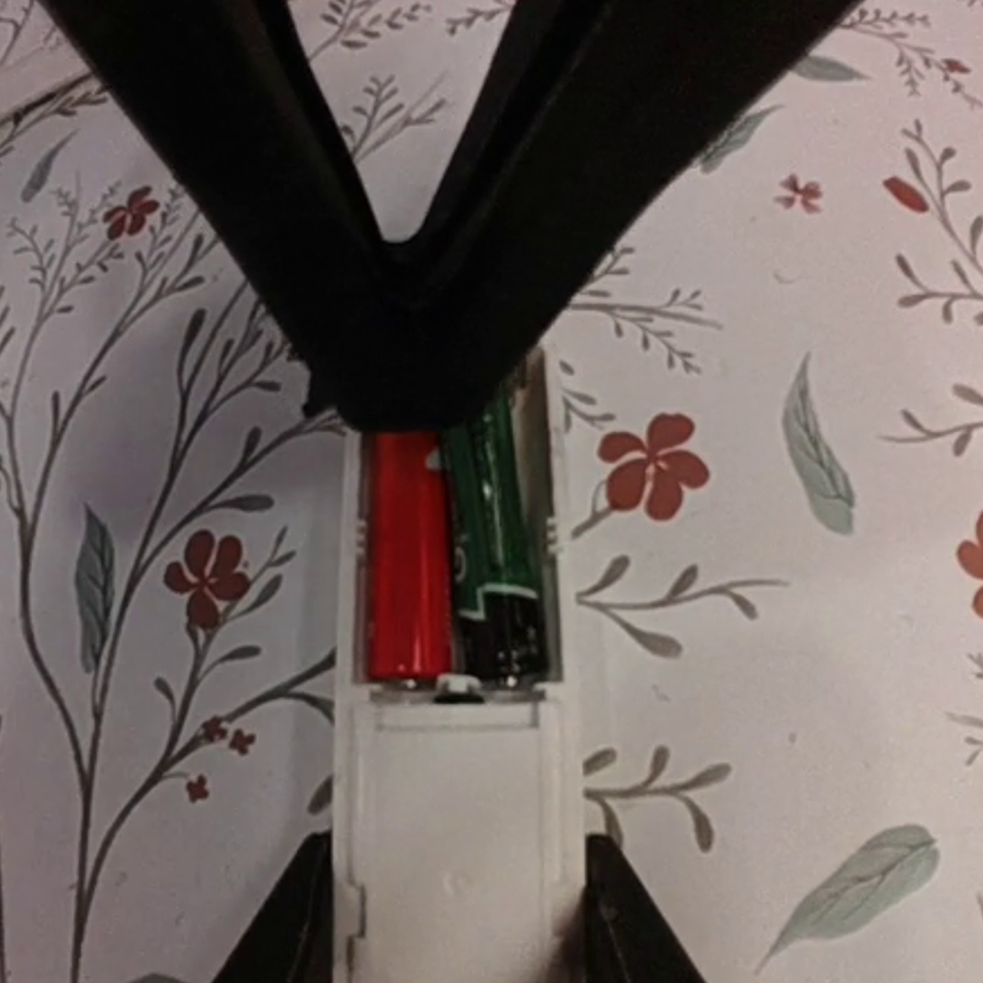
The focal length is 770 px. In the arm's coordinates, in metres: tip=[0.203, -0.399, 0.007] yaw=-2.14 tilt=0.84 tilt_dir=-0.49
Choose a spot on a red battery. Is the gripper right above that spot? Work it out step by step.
Red battery: at (410, 624)
Spot straight below the gripper: (459, 868)
Gap right in the picture ≈ -0.004 m
Gap up in the picture ≈ 0.031 m
Picture right, in the arm's axes = (cos(yaw), sin(yaw)) = (cos(-2.14), sin(-2.14)) = (-0.539, -0.842)
Picture up, in the arm's axes = (-sin(yaw), cos(yaw)) = (0.842, -0.539)
Move = gap right * picture right + gap up * picture up = -0.004 * (-0.539, -0.842) + 0.031 * (0.842, -0.539) = (0.028, -0.013) m
Goal = tip + move = (0.203, -0.399) + (0.028, -0.013) = (0.231, -0.412) m
Length of the move = sqrt(0.028^2 + (-0.013)^2) = 0.031 m
Lined up (within 0.02 m)? 0.031 >= 0.02, so no
